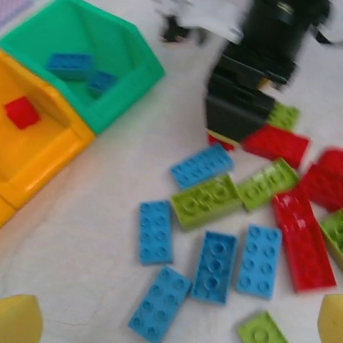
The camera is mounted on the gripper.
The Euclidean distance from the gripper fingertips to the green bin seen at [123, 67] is 0.425 m.
